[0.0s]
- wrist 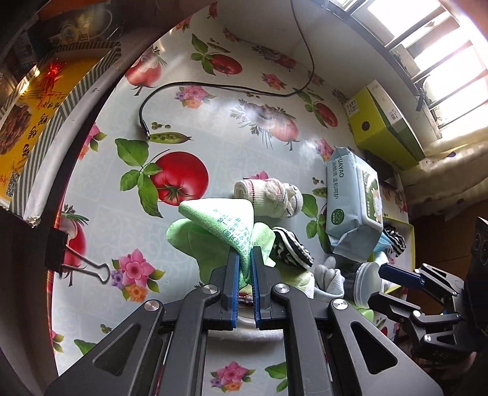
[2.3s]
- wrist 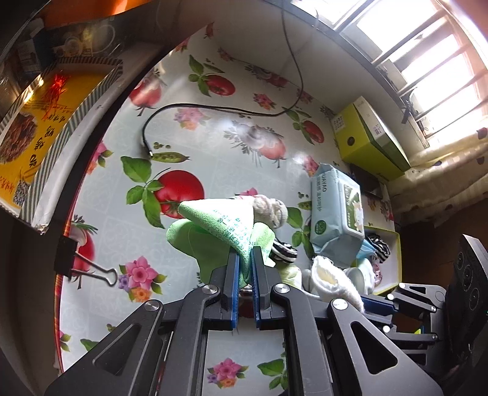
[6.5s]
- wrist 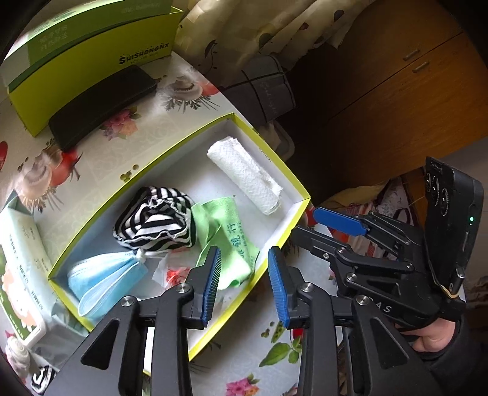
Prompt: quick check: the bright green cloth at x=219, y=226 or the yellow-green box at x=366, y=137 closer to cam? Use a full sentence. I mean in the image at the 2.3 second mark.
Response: Between the yellow-green box at x=366, y=137 and the bright green cloth at x=219, y=226, the nearer to the camera turns out to be the bright green cloth.

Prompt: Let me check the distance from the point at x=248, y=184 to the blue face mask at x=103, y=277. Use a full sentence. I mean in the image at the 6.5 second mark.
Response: The actual distance between the point at x=248, y=184 and the blue face mask at x=103, y=277 is close to 6.9 inches.

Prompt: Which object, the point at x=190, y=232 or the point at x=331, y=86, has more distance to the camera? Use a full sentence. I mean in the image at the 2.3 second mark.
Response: Seen from the camera, of the point at x=190, y=232 and the point at x=331, y=86 the further one is the point at x=331, y=86.

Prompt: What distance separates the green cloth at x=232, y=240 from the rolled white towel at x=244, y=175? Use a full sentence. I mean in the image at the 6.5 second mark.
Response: The 3D distance between the green cloth at x=232, y=240 and the rolled white towel at x=244, y=175 comes to 2.8 inches.

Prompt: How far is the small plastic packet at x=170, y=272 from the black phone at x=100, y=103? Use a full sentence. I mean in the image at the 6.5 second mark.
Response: The real-world distance between the small plastic packet at x=170, y=272 and the black phone at x=100, y=103 is approximately 9.1 inches.

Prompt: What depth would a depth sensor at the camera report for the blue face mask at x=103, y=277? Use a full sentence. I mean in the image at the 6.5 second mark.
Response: The blue face mask at x=103, y=277 has a depth from the camera of 4.7 inches.

